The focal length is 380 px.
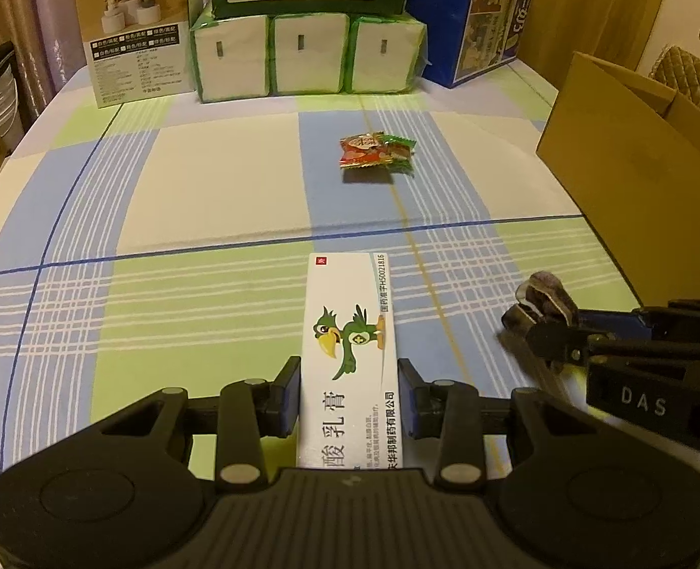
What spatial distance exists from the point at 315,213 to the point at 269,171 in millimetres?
63

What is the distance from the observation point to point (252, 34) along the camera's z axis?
0.312 meters

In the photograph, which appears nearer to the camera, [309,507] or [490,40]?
[309,507]

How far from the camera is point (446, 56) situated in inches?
15.98

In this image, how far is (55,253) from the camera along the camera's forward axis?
0.230 meters

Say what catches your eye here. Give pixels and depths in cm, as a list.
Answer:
- long white ointment box [348,353]: 14.7 cm
- open cardboard box [665,176]: 20.2 cm
- beige product box [131,33]: 29.4 cm
- scrunchie [542,302]: 19.2 cm

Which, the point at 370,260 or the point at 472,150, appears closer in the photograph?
the point at 370,260

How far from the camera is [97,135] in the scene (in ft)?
1.051

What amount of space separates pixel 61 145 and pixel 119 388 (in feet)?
1.033

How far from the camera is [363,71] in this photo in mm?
375

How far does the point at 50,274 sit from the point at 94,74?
0.268 meters

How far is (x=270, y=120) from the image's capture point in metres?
0.349

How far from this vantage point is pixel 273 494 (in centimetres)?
5.6

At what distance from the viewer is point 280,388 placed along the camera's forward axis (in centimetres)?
11.2

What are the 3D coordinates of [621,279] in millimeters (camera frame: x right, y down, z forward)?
(236, -3, 268)

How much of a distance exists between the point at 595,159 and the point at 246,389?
0.340m

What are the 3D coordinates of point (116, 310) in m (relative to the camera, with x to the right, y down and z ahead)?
(-0.151, 0.018, 0.211)

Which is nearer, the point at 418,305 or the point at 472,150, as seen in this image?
the point at 418,305
